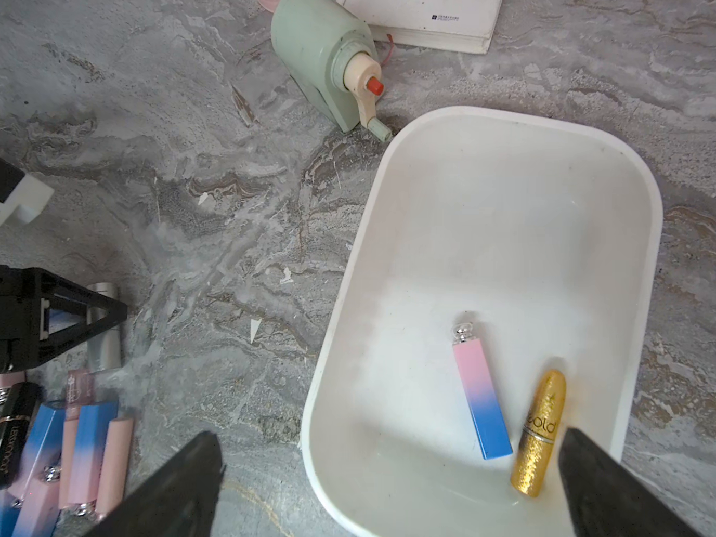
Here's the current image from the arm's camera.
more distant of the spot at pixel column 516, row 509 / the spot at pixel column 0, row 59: spot at pixel column 0, row 59
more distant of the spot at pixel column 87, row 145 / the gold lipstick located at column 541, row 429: spot at pixel column 87, row 145
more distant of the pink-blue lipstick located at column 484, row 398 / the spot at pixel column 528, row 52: spot at pixel column 528, row 52
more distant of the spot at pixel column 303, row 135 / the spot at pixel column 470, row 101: spot at pixel column 303, row 135
